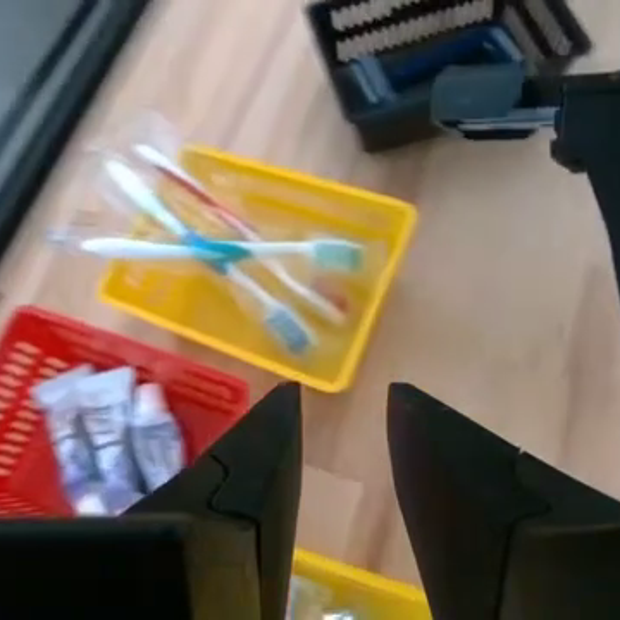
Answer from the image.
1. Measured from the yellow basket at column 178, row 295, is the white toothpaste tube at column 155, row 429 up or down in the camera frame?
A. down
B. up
A. down
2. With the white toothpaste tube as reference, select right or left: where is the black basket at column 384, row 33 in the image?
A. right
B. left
A. right
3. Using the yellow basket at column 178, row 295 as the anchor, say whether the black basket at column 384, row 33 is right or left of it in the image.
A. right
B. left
A. right
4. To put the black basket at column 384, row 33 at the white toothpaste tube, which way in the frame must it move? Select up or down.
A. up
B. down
B. down
